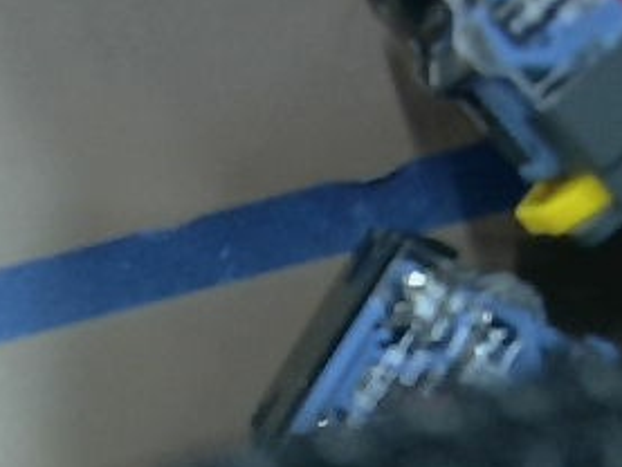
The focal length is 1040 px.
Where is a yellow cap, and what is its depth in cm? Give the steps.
Pixel: (564, 205)
Edges: (518, 215), (610, 197)
Apparent size = √((610 − 518)² + (215 − 197)²) = 94 px
Physical size ≈ 1.1 cm
Depth = focal length × physical size ÷ apparent size = 1040 × 1.1 ÷ 94 = 12.2 cm
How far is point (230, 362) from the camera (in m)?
0.152
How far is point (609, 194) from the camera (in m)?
0.118
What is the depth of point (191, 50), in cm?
14.3
